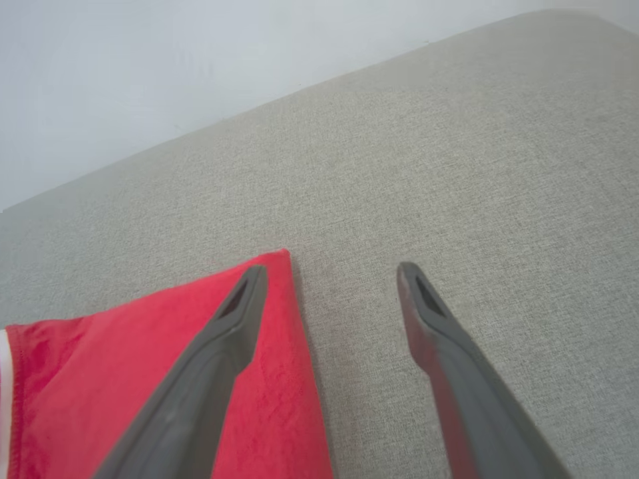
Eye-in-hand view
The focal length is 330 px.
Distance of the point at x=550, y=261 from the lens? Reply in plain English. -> As far as I can tell, the point at x=550, y=261 is 180 mm from the camera.
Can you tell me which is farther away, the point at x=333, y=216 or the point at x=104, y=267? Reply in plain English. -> Of the pair the point at x=333, y=216 and the point at x=104, y=267, the one farther out is the point at x=104, y=267.
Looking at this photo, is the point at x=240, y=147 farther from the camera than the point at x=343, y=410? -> yes
